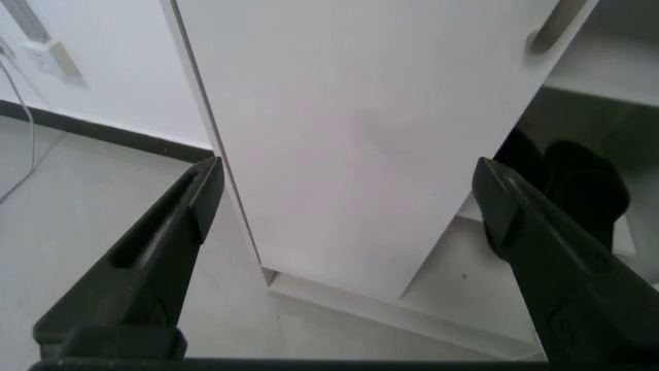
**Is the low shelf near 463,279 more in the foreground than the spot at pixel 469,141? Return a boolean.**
false

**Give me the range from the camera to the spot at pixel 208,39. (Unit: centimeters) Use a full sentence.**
In this image, the depth of the spot at pixel 208,39 is roughly 27.3 centimeters.

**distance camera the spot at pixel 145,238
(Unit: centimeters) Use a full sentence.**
In this image, the depth of the spot at pixel 145,238 is roughly 8.5 centimeters.

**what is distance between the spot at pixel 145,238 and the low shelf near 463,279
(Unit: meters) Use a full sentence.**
In the real scene, the spot at pixel 145,238 and the low shelf near 463,279 are separated by 0.662 meters, point to point.

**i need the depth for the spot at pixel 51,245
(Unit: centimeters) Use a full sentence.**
From the viewpoint of this photo, the spot at pixel 51,245 is 81.5 centimeters away.

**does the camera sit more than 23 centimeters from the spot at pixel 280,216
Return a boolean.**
true

